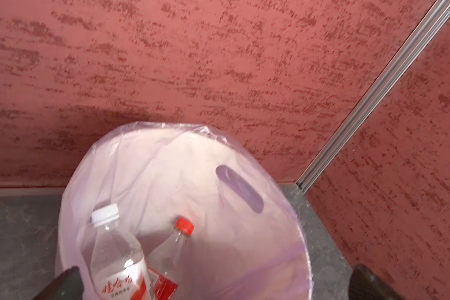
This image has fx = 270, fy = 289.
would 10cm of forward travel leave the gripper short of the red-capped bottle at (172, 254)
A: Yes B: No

A

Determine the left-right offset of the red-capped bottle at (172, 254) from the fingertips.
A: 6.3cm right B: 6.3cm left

B

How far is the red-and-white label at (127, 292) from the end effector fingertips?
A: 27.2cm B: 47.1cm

A

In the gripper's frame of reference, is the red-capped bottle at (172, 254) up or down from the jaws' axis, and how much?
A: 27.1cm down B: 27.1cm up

A

